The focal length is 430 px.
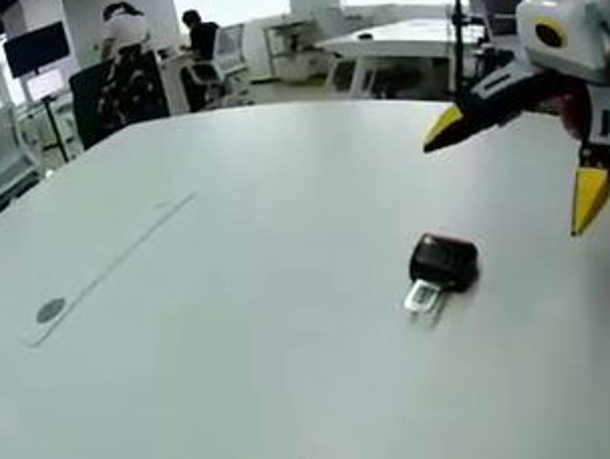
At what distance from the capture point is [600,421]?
0.202m

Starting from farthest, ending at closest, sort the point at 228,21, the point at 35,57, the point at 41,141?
1. the point at 228,21
2. the point at 41,141
3. the point at 35,57

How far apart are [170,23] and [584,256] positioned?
5.950 m

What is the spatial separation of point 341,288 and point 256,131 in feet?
1.679

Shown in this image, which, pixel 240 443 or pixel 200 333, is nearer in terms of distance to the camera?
pixel 240 443

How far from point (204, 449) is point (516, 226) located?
13.92 inches

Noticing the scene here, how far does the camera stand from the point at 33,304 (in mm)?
432

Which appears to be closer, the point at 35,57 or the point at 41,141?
the point at 35,57

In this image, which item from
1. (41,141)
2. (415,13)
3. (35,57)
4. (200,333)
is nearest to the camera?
(200,333)

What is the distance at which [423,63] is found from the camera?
273.8 cm

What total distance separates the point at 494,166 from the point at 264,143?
1.221 ft

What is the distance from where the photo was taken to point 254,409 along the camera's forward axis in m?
0.262

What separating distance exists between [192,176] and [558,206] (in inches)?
20.30

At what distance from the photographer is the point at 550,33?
249mm

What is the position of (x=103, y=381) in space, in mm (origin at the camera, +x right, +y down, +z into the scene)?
(-168, 117, 307)

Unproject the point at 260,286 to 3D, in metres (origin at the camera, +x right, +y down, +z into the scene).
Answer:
(-0.039, 0.051, 0.376)

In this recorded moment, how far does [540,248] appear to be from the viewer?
14.29 inches

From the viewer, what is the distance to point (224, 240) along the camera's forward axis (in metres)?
0.459

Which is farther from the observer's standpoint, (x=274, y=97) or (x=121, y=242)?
(x=274, y=97)

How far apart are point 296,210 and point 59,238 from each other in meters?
0.376

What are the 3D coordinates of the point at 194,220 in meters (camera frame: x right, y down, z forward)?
(-0.136, -0.014, 0.517)

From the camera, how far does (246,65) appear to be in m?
4.370

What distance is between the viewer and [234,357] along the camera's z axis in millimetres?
307
